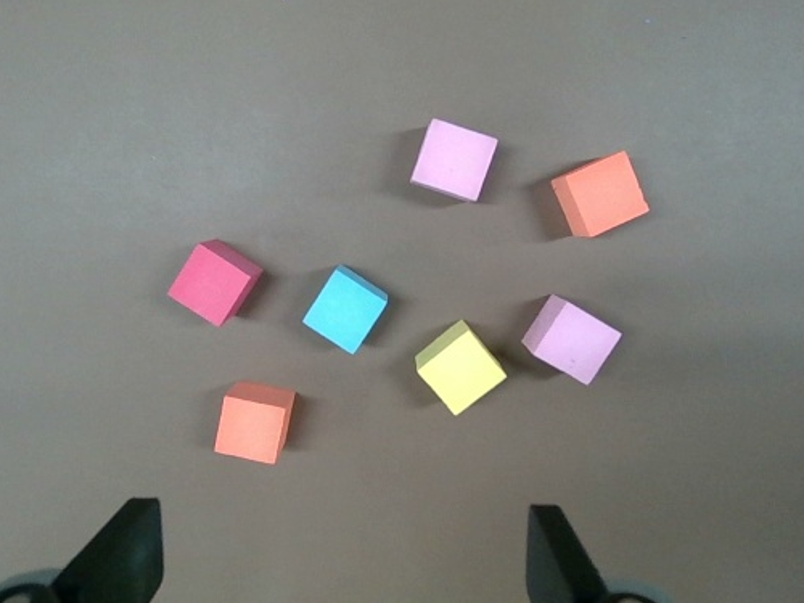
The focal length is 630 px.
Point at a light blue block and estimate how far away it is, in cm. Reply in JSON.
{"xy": [344, 311], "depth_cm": 59.7}
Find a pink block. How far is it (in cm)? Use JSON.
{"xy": [216, 278], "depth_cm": 59.3}
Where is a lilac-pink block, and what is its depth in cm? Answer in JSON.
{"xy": [566, 338], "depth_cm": 59.5}
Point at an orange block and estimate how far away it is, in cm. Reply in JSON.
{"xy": [598, 193], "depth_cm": 57.6}
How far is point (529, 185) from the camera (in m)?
0.634
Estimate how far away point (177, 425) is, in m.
0.678
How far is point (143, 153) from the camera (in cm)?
63.5
